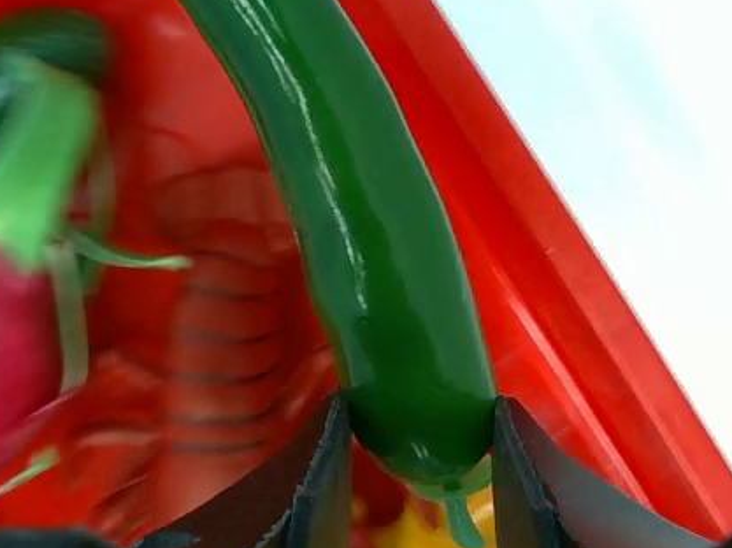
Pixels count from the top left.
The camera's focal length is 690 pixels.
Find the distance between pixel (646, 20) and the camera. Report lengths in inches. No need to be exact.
11in.
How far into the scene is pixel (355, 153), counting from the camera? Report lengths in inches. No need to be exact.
5in.
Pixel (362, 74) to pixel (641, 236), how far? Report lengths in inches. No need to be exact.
8in.
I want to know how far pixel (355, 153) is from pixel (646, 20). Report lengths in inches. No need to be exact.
8in.
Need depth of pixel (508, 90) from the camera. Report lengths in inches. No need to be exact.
11in.
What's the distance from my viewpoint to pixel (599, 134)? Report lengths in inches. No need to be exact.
11in.
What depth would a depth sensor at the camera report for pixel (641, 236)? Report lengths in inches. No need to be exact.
11in.
